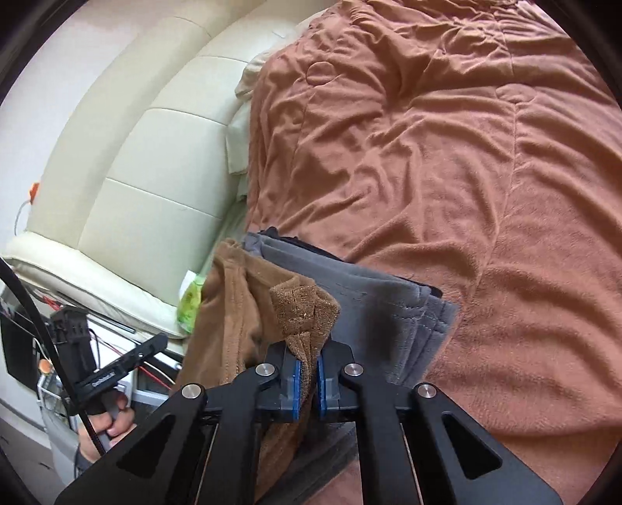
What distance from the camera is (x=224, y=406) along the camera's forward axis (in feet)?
0.210

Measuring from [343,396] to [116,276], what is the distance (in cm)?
72.6

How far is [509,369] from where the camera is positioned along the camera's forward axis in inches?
4.15

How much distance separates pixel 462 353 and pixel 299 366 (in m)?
0.119

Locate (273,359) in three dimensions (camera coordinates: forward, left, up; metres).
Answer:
(0.091, 0.013, -0.037)

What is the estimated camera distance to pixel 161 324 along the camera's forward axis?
1.782 ft

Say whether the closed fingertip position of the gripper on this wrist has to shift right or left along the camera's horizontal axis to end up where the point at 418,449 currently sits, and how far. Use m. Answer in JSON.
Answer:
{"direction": "right", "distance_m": 0.033}

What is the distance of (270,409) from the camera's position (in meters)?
0.069

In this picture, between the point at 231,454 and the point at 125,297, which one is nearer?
the point at 231,454

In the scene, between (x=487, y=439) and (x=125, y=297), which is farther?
(x=125, y=297)

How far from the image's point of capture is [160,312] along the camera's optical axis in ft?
1.874

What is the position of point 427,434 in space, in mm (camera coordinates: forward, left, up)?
(53, -34, -49)

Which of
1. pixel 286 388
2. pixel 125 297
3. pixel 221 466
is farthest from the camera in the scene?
pixel 125 297

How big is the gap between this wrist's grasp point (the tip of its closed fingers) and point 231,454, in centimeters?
8.6

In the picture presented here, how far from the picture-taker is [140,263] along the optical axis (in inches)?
23.77

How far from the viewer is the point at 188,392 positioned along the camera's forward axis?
0.217ft

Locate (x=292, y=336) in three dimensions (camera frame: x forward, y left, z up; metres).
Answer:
(0.096, 0.006, -0.029)

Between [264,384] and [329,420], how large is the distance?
0.025m

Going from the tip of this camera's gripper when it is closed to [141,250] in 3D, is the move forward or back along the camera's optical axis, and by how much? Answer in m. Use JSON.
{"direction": "forward", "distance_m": 0.466}

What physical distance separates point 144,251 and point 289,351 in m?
0.685

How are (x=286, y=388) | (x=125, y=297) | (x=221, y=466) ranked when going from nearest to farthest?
(x=221, y=466) < (x=286, y=388) < (x=125, y=297)

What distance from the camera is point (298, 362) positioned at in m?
0.091

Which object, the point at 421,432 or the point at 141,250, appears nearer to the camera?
the point at 421,432

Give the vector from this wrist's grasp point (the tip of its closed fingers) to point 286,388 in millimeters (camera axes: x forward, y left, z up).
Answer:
(-51, 9, -6)

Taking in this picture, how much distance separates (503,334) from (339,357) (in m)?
0.118

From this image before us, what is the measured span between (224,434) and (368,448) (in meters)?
0.038

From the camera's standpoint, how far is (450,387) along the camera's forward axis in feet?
0.428
